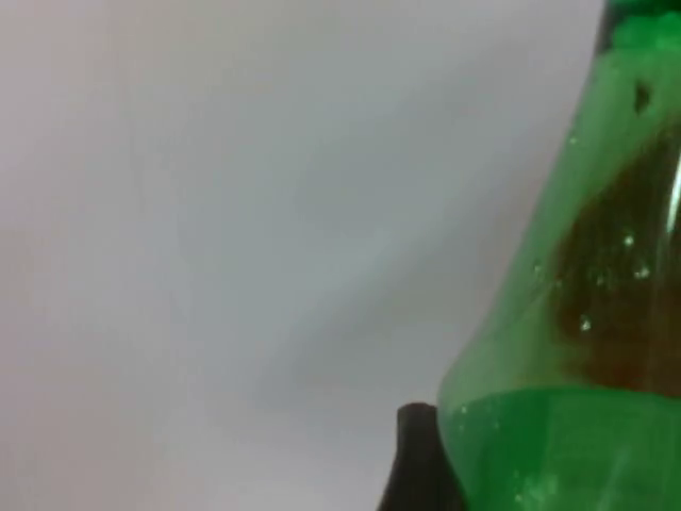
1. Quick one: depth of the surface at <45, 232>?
24.0 cm
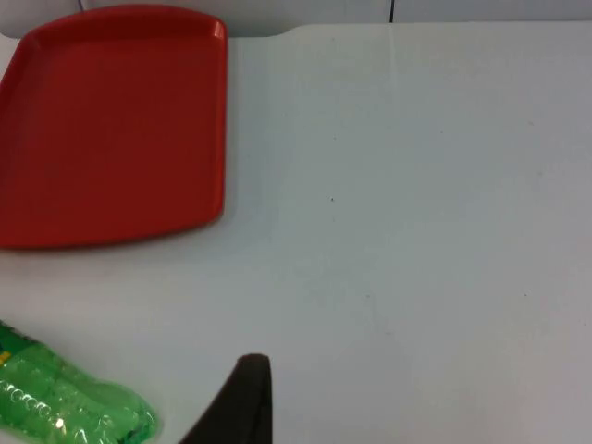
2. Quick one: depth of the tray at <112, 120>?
61.3 cm
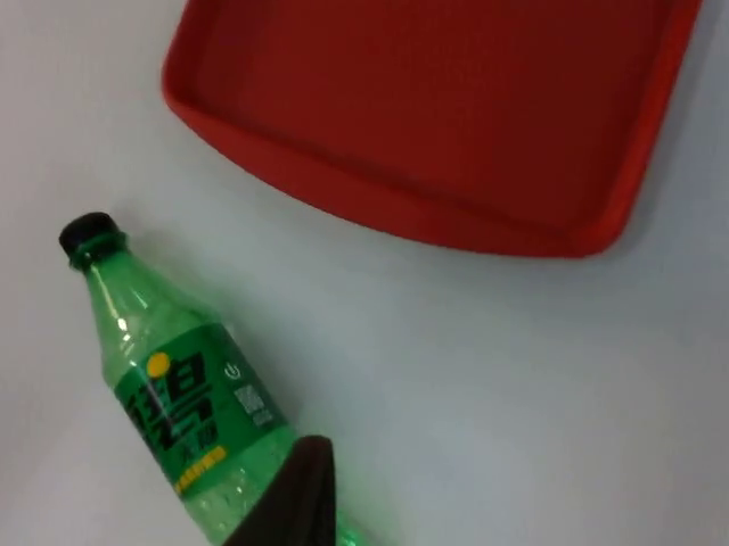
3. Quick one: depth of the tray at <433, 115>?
36.7 cm
